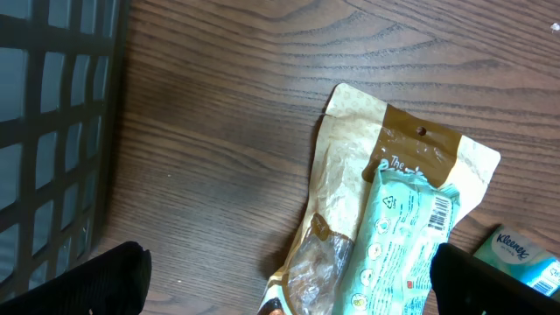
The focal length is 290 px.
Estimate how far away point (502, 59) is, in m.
0.22
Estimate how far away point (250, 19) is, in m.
0.21
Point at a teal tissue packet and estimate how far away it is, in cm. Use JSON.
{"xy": [411, 213], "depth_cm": 20.5}
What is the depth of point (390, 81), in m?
0.22
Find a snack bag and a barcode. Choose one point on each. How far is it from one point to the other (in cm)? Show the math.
Snack bag: pixel (372, 136), depth ≈ 21.4 cm
Barcode: pixel (440, 213), depth ≈ 21.3 cm
Offset across the image ≈ 7.7 cm
Depth offset = 21.4 - 21.3 = 0.1 cm
Distance = sqrt(offset across the image^2 + depth offset^2) = sqrt(7.7^2 + 0.1^2) = 7.7 cm
